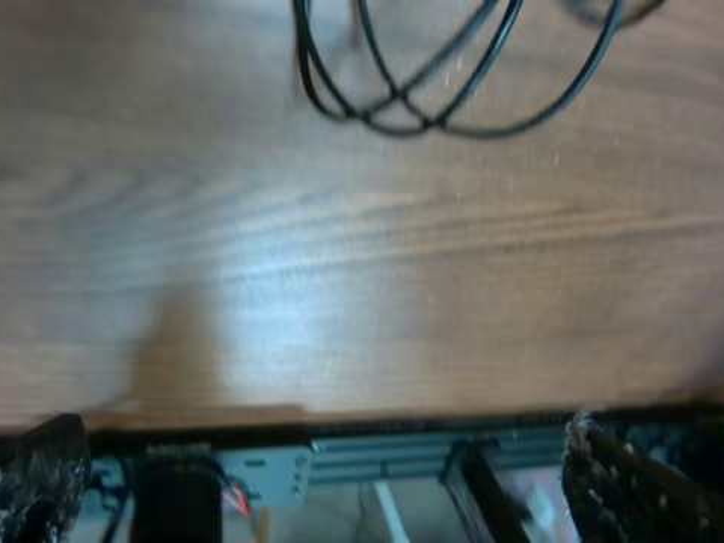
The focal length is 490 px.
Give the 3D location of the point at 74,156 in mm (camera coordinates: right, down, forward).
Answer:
(-154, -62, 252)

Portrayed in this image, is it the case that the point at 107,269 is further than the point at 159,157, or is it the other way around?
the point at 107,269

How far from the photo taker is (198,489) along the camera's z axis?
33.7cm

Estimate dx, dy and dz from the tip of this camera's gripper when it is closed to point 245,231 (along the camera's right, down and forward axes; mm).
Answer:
(-66, -59, 205)

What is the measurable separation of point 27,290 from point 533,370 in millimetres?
389

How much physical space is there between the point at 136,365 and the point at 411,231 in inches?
8.27

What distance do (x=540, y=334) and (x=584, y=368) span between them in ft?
0.24

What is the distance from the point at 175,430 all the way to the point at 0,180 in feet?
0.70

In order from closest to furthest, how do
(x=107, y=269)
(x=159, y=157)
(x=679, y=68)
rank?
(x=159, y=157)
(x=107, y=269)
(x=679, y=68)

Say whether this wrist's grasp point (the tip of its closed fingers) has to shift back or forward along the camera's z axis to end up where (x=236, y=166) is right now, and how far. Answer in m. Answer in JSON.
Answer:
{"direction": "forward", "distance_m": 0.182}

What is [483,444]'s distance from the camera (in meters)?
0.44

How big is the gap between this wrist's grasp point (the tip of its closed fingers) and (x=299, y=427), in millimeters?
323

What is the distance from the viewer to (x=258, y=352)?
1.151ft

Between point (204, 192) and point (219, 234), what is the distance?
0.094 feet

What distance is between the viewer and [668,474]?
2.91 inches

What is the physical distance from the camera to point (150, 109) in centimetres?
25.0

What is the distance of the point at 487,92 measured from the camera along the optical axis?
0.29 m

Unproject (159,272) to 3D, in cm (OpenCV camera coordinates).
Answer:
(-12.7, 0.1, 29.9)

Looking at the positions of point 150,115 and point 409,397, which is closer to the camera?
point 150,115

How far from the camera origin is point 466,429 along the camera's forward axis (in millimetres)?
434

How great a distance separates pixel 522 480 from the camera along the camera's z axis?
0.50 meters

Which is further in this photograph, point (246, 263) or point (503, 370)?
point (503, 370)

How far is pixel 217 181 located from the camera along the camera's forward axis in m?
0.28

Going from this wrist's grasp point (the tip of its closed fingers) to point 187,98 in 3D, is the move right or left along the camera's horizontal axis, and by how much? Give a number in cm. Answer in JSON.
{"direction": "left", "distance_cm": 8.5}

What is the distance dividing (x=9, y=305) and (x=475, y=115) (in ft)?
1.00

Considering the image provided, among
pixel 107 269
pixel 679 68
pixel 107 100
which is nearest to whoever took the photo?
pixel 107 100

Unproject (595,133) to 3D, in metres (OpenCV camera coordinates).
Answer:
(0.151, -0.090, 0.327)
